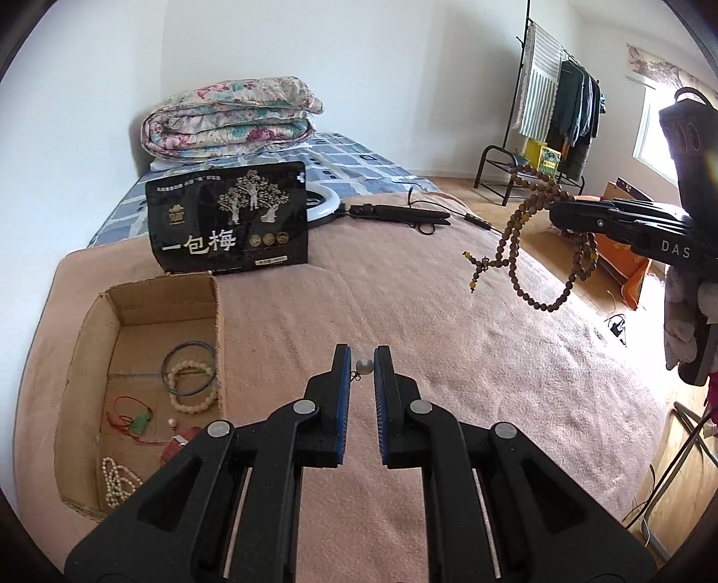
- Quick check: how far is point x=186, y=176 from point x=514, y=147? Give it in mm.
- 2243 mm
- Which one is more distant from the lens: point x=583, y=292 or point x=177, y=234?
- point x=583, y=292
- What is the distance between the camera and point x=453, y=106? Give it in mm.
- 1653 mm
